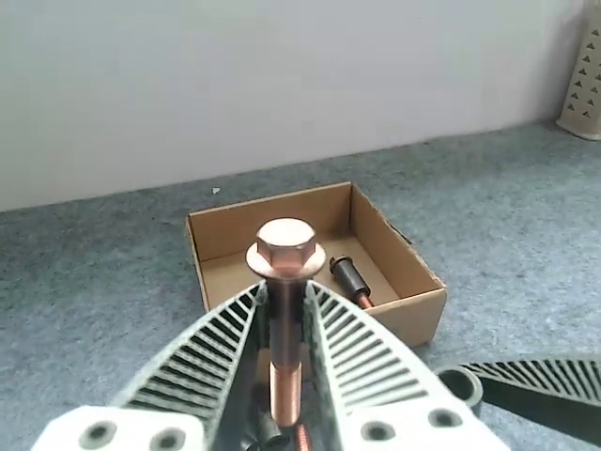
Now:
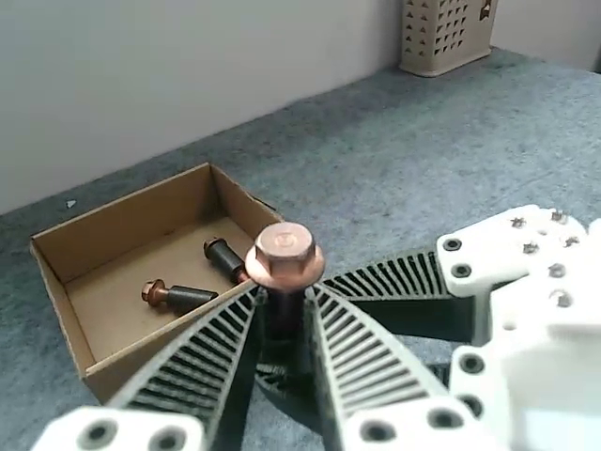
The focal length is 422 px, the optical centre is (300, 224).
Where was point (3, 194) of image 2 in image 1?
[163, 169]
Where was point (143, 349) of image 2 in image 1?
hidden
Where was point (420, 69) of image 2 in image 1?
[580, 130]
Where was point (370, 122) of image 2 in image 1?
[515, 175]
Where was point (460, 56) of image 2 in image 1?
out of view
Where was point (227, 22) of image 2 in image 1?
[394, 52]
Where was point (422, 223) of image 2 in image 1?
[559, 295]
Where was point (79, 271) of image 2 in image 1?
[215, 253]
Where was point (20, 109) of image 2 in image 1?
[197, 100]
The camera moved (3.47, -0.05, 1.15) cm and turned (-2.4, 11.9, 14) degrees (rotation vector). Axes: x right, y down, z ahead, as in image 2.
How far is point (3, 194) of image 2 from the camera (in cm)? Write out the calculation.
Same point in image 1: (163, 169)
Lens distortion: small
Corrected for the turn = (163, 169) rotated by (2.4, -11.9, -14) degrees = (44, 195)
Shift in x = 44 − 3 = 41 px
Pixels from centre = 44 − 300 = -256 px
Depth = (focal length × move right − pixels from centre × move ahead) ÷ shift = (422 × 3.47 − (-256) × 1.15) ÷ 41 = (1464.34 − (-294.4)) ÷ 41 = 1758.74 ÷ 41 = 42.9 cm
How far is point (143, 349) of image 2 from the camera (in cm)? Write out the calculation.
Same point in image 1: hidden, so can't triangulate
Depth by eye ≈ 23.2 cm
